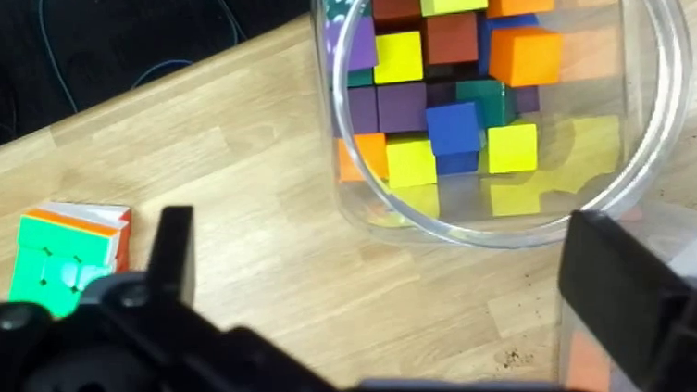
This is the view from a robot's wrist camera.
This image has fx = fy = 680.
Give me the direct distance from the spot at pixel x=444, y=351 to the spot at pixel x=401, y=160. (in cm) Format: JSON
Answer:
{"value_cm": 15}
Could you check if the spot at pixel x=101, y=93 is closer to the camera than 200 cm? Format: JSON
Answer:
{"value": true}
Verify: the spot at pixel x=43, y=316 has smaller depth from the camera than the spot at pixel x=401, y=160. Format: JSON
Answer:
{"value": true}
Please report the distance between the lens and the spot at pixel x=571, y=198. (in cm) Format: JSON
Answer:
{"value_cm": 32}
